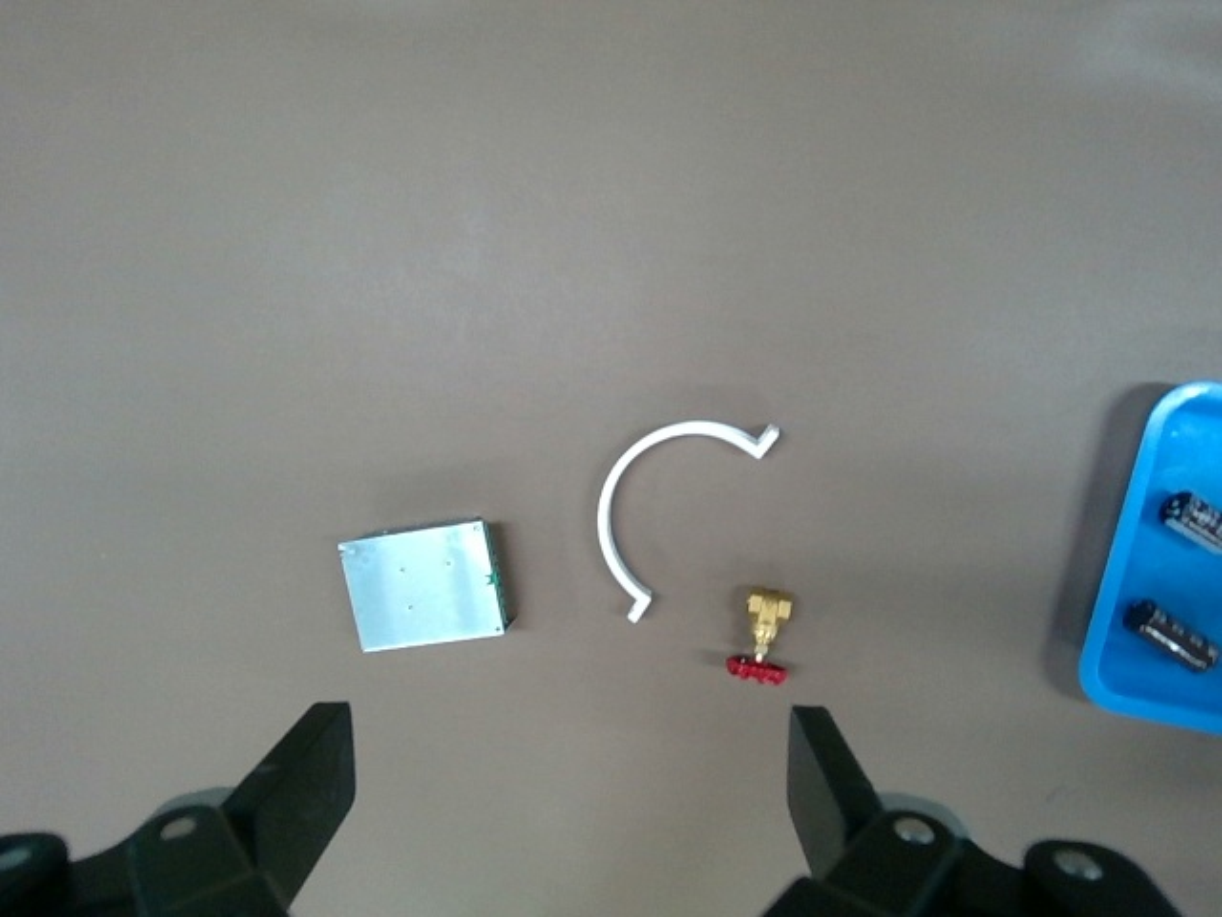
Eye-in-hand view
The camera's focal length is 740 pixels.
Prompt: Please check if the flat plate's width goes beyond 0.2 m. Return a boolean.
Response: false

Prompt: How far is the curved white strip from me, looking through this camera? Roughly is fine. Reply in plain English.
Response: Relative to the camera, the curved white strip sits at a depth of 0.62 m.

